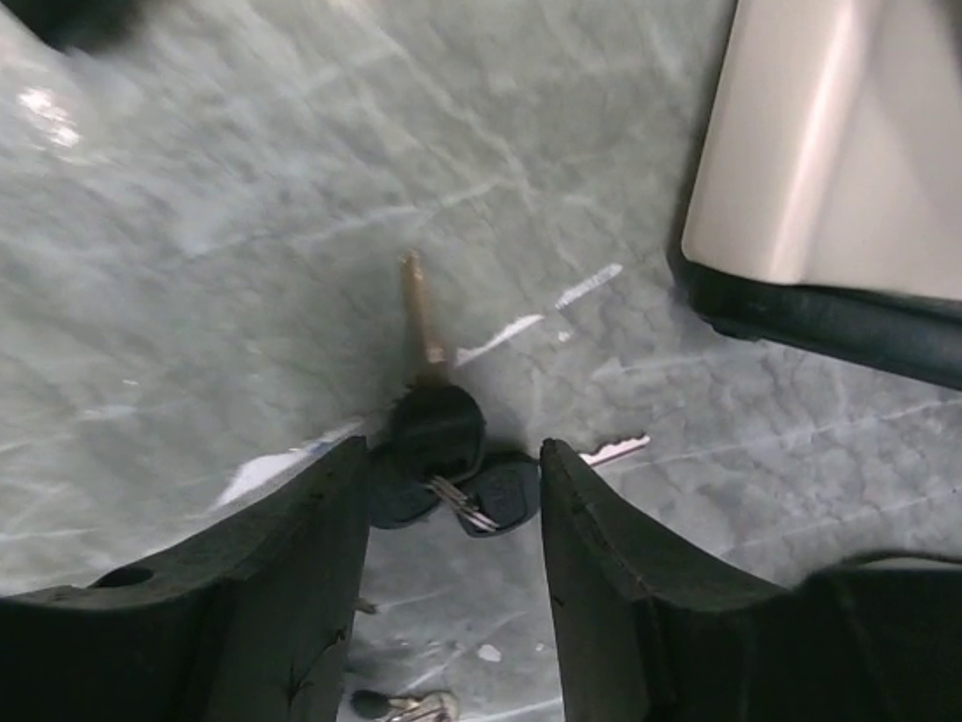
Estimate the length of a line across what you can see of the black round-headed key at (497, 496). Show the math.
Real size: about 2.0 cm
Edges: (494, 454), (501, 533)
Size in pixels = sqrt((501 - 494)^2 + (533 - 454)^2) = 79 px
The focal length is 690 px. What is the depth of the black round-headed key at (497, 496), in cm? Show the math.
Depth = focal length * real size / size in pixels = 690 * 2.0 / 79 = 17.5 cm
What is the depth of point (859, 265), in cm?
14.7
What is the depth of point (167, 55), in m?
0.126
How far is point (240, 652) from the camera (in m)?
0.072
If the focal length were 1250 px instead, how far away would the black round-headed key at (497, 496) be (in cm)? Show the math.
Depth = focal length * real size / size in pixels = 1250 * 2.0 / 79 = 31.6 cm
